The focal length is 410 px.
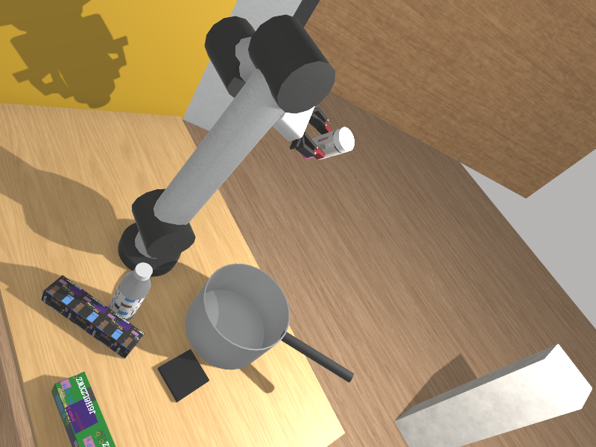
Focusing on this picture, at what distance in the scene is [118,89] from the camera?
109.7 cm

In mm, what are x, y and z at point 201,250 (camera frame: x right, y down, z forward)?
(-242, 68, 1025)

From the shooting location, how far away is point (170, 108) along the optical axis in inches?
49.03

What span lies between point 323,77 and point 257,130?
141mm

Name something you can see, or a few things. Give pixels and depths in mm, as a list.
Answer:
- pot (244, 320): 966 mm
- box (92, 316): 754 mm
- bottle (132, 291): 739 mm
- tile (183, 375): 809 mm

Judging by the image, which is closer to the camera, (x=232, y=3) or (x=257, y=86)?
(x=257, y=86)

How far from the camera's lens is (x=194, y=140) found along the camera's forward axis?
2554 millimetres

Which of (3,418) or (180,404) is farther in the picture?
(3,418)

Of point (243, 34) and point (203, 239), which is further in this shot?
point (203, 239)

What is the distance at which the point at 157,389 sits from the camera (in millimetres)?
777

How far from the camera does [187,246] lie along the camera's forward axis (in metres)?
0.888

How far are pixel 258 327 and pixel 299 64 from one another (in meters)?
0.621

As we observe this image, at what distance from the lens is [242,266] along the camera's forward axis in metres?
0.921

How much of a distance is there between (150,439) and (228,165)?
0.503 m

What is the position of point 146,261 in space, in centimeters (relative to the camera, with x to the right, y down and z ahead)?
(-32.8, 8.1, 88.6)

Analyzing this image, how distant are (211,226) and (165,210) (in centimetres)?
29.0

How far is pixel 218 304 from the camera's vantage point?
3.132 ft

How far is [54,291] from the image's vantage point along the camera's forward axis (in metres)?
0.745
